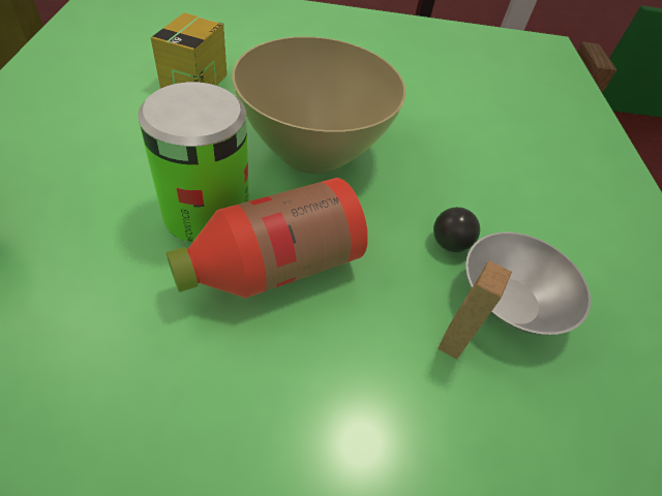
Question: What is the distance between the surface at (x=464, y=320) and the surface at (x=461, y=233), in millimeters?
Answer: 97 millimeters

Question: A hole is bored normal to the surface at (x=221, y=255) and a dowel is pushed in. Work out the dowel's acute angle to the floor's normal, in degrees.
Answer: 50 deg

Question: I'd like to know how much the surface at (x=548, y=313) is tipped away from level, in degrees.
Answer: 44 deg

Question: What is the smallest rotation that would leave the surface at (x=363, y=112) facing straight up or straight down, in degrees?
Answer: 58 deg

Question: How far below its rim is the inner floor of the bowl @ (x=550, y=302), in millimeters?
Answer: 30 millimeters

